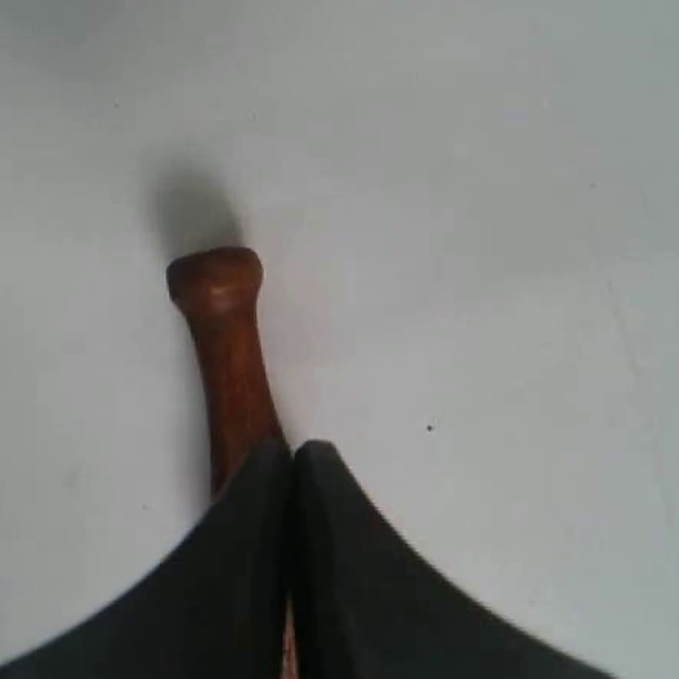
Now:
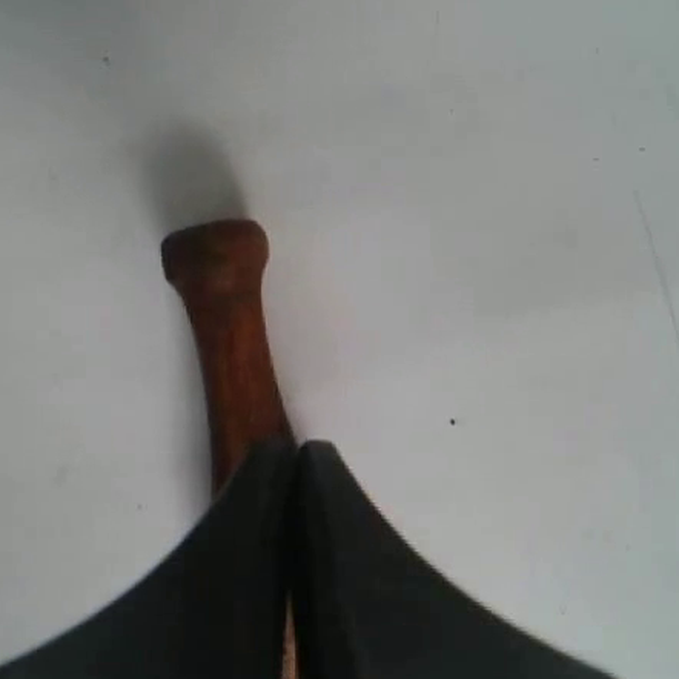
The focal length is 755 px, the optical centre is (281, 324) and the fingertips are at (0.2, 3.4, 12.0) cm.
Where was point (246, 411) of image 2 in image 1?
[243, 419]
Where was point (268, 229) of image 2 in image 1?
[261, 256]
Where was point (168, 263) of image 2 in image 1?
[172, 285]
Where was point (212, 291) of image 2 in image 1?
[213, 310]
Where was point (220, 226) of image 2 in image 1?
[219, 253]
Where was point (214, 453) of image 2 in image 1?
[213, 461]
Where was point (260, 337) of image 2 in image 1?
[255, 350]
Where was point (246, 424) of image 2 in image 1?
[243, 432]
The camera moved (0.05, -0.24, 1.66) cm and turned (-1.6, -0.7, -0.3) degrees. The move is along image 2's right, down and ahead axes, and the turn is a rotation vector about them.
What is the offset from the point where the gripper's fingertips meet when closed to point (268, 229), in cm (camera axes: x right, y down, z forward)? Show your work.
In image 1: (261, 256)
Lens distortion: small
Without the rotation = (261, 256) rotated by (1.6, 0.7, 0.3) degrees = (271, 235)
Parallax in y = 235 - 229 = 6 px, too small to triangulate
Depth ≈ 18.2 cm
Right of the camera = (x - centre x) × depth / focal length = (268 - 281) × 18.2 / 755 = -0.3 cm
Down from the camera = (y - centre y) × depth / focal length = (229 - 324) × 18.2 / 755 = -2.3 cm
Offset = (right, down, depth) - fingertips = (-0.3, -2.3, 18.2) - (0.2, 3.4, 12.0) = (-0.5, -5.7, 6.2) cm
Between the fingers? no
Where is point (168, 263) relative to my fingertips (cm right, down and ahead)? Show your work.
In image 1: (172, 285)
Lens distortion: small, but the point shifts too little to triangulate reliably
Depth ≈ 16.7 cm
Right of the camera = (x - centre x) × depth / focal length = (168 - 281) × 16.7 / 755 = -2.5 cm
Down from the camera = (y - centre y) × depth / focal length = (263 - 324) × 16.7 / 755 = -1.3 cm
Offset = (right, down, depth) - fingertips = (-2.5, -1.3, 16.7) - (0.2, 3.4, 12.0) = (-2.7, -4.7, 4.7) cm
Between the fingers? no
